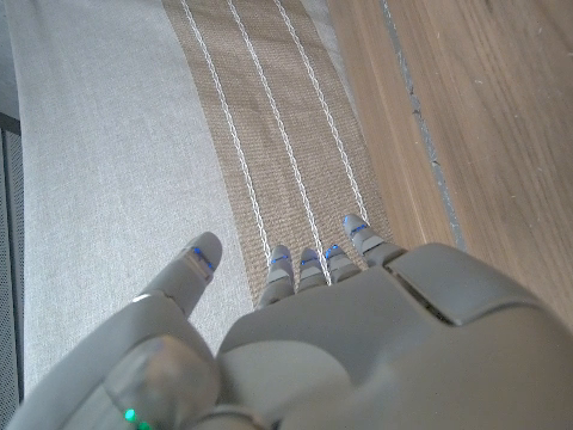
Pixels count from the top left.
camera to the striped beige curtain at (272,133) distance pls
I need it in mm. about 597 millimeters
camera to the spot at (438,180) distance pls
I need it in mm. about 280 millimeters
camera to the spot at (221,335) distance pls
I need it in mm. about 524 millimeters
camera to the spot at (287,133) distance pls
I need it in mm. about 592 millimeters
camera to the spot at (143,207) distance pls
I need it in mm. about 611 millimeters
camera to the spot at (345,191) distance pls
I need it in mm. about 546 millimeters
